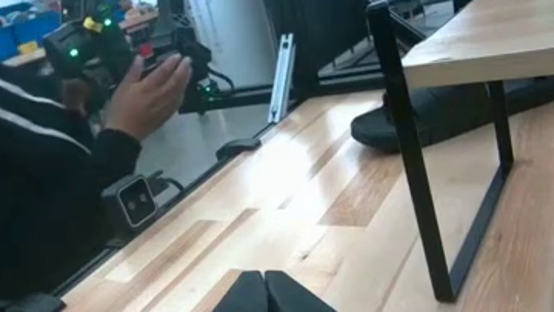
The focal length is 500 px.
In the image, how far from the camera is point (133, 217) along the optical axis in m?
0.496

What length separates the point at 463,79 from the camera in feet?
0.793

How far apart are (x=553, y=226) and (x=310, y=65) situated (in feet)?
1.749

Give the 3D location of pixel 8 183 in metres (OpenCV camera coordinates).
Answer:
(-0.277, 0.028, 0.488)

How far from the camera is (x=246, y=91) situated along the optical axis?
0.956 m

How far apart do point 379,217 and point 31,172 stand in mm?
353

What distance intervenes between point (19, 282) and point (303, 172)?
1.045 ft

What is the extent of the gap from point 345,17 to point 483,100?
329mm

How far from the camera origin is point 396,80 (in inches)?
10.12

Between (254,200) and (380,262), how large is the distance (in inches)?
7.22

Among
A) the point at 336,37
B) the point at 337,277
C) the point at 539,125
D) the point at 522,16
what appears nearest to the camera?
the point at 522,16

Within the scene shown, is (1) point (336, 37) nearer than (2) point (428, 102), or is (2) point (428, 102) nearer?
(2) point (428, 102)

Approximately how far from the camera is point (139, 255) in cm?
45.5

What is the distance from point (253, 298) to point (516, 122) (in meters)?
0.540

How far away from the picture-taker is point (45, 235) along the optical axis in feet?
1.595

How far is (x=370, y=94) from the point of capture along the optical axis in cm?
79.9

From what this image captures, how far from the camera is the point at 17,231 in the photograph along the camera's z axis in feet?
1.559

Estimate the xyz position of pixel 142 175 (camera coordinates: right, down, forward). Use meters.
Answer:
(-0.141, 0.021, 0.511)

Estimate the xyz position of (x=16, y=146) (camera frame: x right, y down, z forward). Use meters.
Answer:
(-0.275, -0.011, 0.502)

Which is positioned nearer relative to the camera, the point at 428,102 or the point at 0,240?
the point at 0,240

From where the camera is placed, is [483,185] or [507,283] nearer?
[507,283]

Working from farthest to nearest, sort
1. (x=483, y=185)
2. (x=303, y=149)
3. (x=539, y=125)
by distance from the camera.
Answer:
(x=303, y=149) → (x=539, y=125) → (x=483, y=185)

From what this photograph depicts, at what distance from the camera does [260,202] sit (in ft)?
1.670
